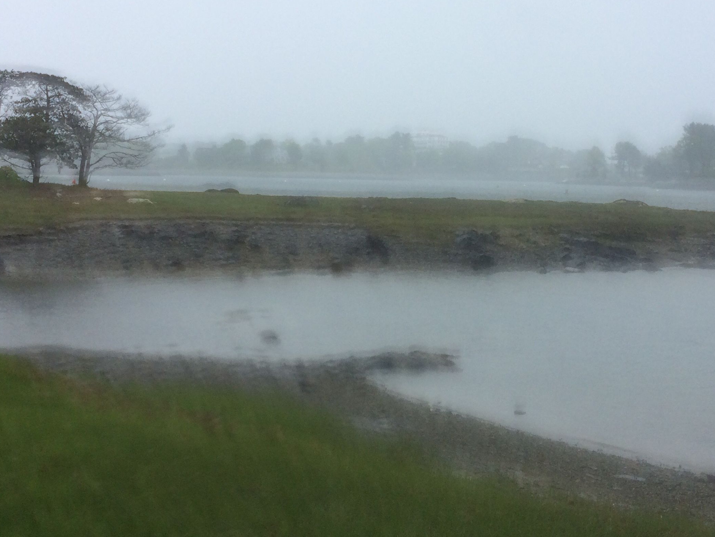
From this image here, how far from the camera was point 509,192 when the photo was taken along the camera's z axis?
75.1m

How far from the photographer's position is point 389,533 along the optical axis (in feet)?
18.5

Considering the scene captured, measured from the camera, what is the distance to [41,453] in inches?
235

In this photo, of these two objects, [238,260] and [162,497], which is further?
[238,260]

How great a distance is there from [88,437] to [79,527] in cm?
158

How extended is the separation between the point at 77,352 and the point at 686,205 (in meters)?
57.9

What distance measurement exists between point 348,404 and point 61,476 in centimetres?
654

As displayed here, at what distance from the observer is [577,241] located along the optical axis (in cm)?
3510

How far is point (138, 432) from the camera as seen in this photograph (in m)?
6.94

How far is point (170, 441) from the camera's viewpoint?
685cm

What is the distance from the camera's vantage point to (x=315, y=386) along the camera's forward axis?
12986 millimetres

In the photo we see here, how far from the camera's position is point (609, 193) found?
7560cm

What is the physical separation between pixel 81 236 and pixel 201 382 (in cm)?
1925

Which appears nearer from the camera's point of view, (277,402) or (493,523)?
(493,523)

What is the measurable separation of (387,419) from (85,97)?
3287 centimetres

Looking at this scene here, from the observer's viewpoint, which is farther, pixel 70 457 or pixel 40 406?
pixel 40 406

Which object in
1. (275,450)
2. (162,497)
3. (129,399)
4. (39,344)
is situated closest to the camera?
(162,497)

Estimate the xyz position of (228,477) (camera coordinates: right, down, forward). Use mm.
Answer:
(-997, 1635, 6243)

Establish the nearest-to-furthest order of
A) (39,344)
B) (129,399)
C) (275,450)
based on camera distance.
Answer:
(275,450), (129,399), (39,344)

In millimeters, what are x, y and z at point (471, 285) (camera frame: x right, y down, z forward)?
(3932, 583, 26686)

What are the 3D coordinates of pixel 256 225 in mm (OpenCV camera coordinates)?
(-4058, -1716, 32076)

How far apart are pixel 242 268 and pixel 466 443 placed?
62.1 ft

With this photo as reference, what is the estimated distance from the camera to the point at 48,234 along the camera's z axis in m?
28.5
